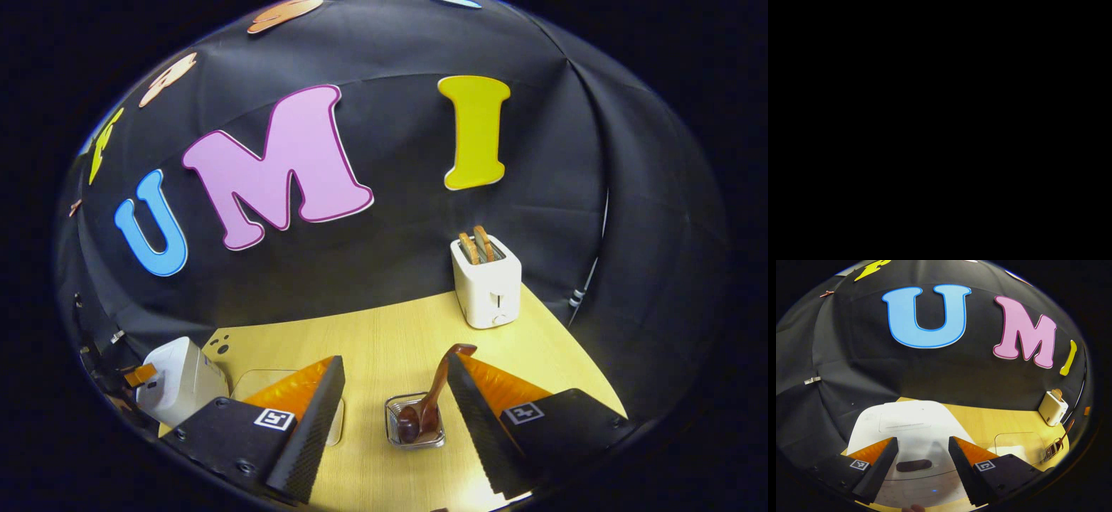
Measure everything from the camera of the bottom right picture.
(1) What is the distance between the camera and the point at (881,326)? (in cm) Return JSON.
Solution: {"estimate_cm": 33.5}
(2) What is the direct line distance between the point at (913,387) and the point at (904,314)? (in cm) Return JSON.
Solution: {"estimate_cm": 37.5}
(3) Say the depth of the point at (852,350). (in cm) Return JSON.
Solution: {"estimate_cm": 39.2}
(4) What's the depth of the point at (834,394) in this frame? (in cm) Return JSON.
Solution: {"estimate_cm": 40.8}
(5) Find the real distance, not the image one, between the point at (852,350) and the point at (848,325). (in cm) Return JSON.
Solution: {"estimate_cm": 15.4}
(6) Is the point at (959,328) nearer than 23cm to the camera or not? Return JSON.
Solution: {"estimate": false}
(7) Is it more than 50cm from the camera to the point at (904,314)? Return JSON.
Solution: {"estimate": false}
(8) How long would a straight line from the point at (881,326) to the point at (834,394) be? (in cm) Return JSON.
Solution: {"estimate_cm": 50.8}
